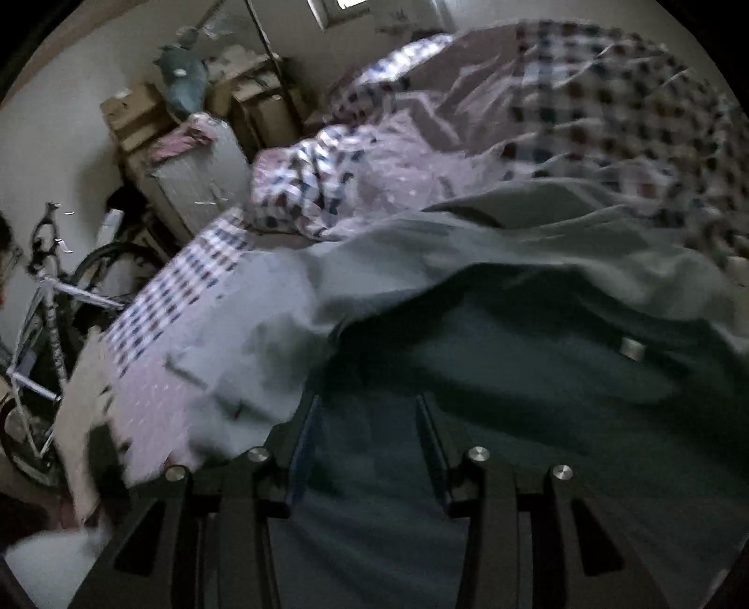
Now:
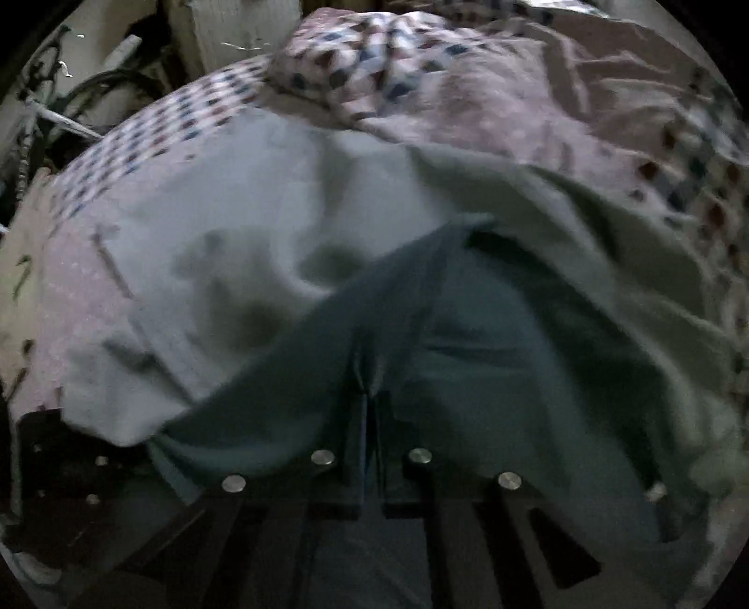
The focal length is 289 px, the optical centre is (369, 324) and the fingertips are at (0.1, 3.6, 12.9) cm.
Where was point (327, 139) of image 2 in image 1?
[305, 255]
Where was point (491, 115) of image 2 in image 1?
[391, 192]
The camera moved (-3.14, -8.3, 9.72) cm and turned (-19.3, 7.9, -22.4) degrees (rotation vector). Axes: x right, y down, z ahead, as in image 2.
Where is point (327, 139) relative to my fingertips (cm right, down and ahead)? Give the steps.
Same point in image 1: (305, 255)
Lens distortion: too large to triangulate
Depth by eye ≈ 22.1 cm
Right of the camera ≈ -3.8 cm
Down from the camera ≈ -16.8 cm
Offset = (right, down, depth) - fingertips = (-3.8, -16.8, 22.1) - (0.1, 3.6, 12.9) = (-3.9, -20.4, 9.2) cm
Would closing now pinch that exact spot? no
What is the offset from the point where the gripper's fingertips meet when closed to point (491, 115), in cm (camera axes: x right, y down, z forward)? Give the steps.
Same point in image 1: (391, 192)
Lens distortion: too large to triangulate
Depth by eye ≈ 17.6 cm
Right of the camera ≈ 10.1 cm
Down from the camera ≈ -17.3 cm
Offset = (right, down, depth) - fingertips = (10.1, -17.3, 17.6) - (0.1, 3.6, 12.9) = (10.0, -20.9, 4.7) cm
Would closing now pinch that exact spot? no
